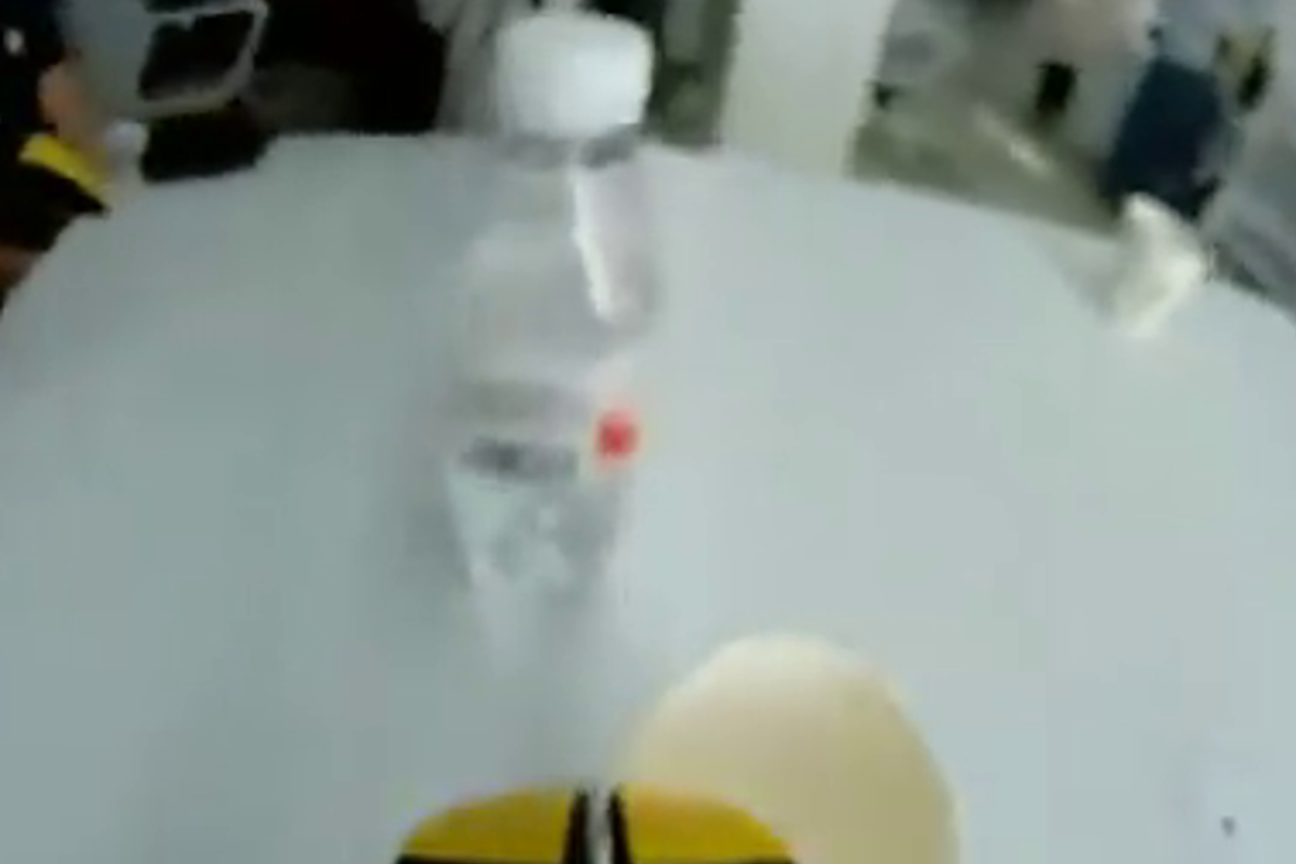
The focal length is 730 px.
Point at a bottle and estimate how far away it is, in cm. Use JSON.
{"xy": [564, 262], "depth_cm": 15.0}
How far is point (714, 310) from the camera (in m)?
0.358
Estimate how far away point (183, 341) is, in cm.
30.7
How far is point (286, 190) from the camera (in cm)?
40.6
